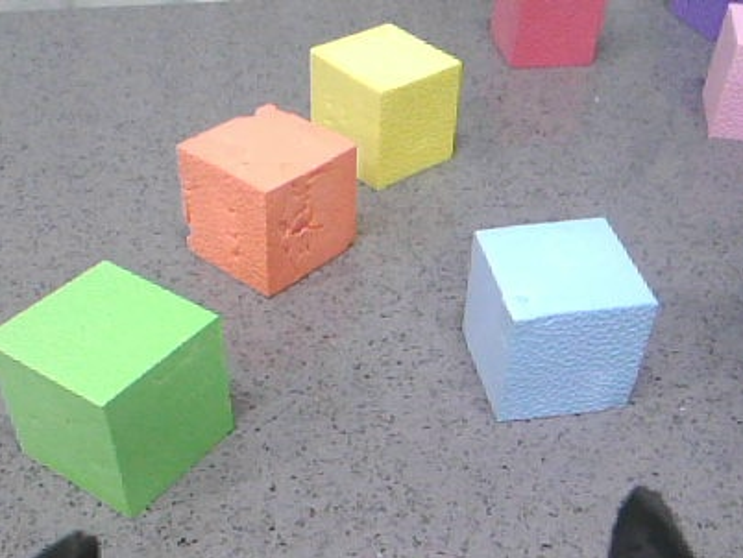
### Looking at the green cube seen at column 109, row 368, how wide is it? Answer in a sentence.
My estimate is 9.0 centimetres.

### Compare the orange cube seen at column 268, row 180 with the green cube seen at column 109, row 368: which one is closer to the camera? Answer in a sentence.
It looks like the green cube is nearer.

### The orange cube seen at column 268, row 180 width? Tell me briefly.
The orange cube seen at column 268, row 180: about 8.4 centimetres.

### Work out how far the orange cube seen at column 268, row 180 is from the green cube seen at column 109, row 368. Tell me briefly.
Somewhere around 13.4 centimetres.

